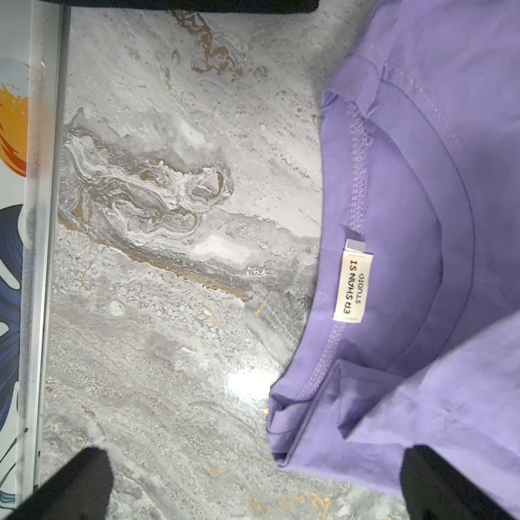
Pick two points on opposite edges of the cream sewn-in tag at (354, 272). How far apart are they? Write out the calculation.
Physical span ≈ 4.6 cm
Edges: (347, 323), (359, 242)
Span in pixels = √((359 - 347)² + (323 - 242)²) = 82 px
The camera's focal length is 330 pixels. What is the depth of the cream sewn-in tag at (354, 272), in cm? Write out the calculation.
Depth = focal length × physical span / span in pixels = 330 × 4.6 / 82 = 18.5 cm
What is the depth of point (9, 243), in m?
0.255
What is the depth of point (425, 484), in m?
0.083
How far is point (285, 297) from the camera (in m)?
0.204
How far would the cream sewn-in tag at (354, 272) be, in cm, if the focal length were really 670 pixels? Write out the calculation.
Depth = focal length × physical span / span in pixels = 670 × 4.6 / 82 = 37.6 cm
